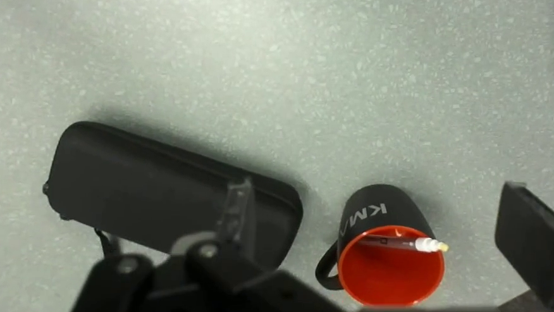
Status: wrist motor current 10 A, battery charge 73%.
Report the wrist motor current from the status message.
The wrist motor current is 10 A.
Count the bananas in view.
There are no bananas in view.
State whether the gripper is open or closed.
Open
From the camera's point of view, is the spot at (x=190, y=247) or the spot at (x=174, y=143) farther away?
The spot at (x=174, y=143)
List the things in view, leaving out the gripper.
Black case, black mug with orange inside, marker
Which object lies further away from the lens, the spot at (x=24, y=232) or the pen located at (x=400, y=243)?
The spot at (x=24, y=232)
